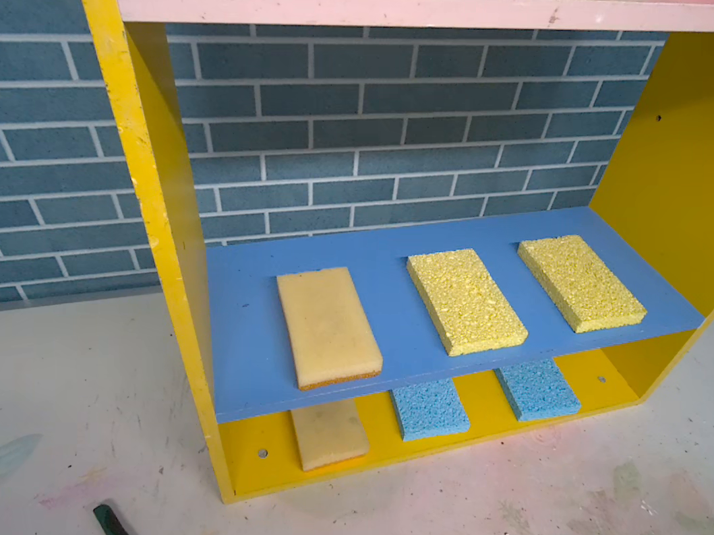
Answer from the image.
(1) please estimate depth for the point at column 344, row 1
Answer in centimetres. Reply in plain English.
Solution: The range from the camera to the point at column 344, row 1 is 19.7 cm.
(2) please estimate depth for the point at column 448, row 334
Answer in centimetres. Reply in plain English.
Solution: The range from the camera to the point at column 448, row 334 is 40.4 cm.
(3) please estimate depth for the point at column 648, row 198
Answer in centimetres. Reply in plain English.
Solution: The range from the camera to the point at column 648, row 198 is 51.6 cm.
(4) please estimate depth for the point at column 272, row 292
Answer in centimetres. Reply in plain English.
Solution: The range from the camera to the point at column 272, row 292 is 44.8 cm.
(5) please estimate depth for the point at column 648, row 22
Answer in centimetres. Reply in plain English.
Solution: The range from the camera to the point at column 648, row 22 is 23.6 cm.
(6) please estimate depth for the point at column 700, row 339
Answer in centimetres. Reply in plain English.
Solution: The range from the camera to the point at column 700, row 339 is 65.1 cm.
